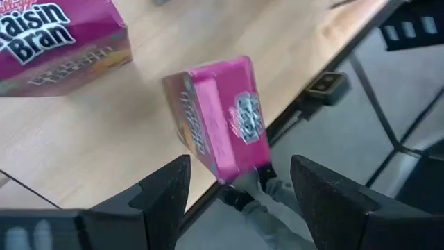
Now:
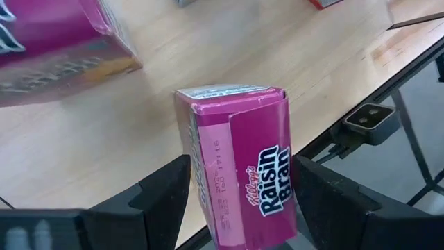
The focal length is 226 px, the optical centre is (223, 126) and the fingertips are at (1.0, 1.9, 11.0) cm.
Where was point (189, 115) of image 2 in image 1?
[184, 82]
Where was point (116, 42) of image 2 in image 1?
[126, 34]
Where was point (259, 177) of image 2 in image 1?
[239, 115]
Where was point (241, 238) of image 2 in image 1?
[232, 161]
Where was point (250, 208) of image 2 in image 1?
[236, 139]
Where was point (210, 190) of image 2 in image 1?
[206, 131]
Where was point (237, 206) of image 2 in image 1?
[226, 140]
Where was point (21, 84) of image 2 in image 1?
[55, 73]
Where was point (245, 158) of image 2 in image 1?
[228, 103]
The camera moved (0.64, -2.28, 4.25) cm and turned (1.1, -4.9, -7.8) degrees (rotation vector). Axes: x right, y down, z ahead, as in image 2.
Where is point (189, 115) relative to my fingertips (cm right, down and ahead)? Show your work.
In image 1: (184, 82)
Lens distortion: small
Without the rotation = (184, 82) rotated by (-1.1, 4.9, 7.8) degrees = (210, 83)
Shift in y = 83 - 115 = -32 px
Pixels from centre = 83 - 126 = -43 px
Depth = (focal length * move down - pixels from centre * move ahead) / shift = (226 * (-2.28) - (-43) * 4.25) / (-32) = (-515.28 - (-182.75)) / (-32) = -332.53 / (-32) = 10.4 cm
Right of the camera = (x - centre x) * depth / focal length = (189 - 223) * 10.4 / 226 = -1.6 cm
Down from the camera = (y - centre y) * depth / focal length = (115 - 126) * 10.4 / 226 = -0.5 cm
From the fingertips = (right, down, depth) - fingertips = (-1.6, -0.5, 10.4) - (1.0, 1.9, 11.0) = (-2.6, -2.4, -0.6) cm
Between the fingers? no
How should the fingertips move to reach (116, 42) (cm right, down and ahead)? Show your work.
In image 1: (126, 34)
Lens distortion: small
Without the rotation = (126, 34) rotated by (-1.1, 4.9, 7.8) degrees = (161, 31)
Shift in x = 161 - 116 = 45 px
Pixels from centre = 161 - 223 = -62 px
Depth = (focal length * move right - pixels from centre * move ahead) / shift = (226 * 0.64 - (-62) * 4.25) / 45 = (144.64 - (-263.5)) / 45 = 408.14 / 45 = 9.1 cm
Right of the camera = (x - centre x) * depth / focal length = (116 - 223) * 9.1 / 226 = -4.3 cm
Down from the camera = (y - centre y) * depth / focal length = (42 - 126) * 9.1 / 226 = -3.4 cm
From the fingertips = (right, down, depth) - fingertips = (-4.3, -3.4, 9.1) - (1.0, 1.9, 11.0) = (-5.3, -5.3, -1.9) cm
Between the fingers? no
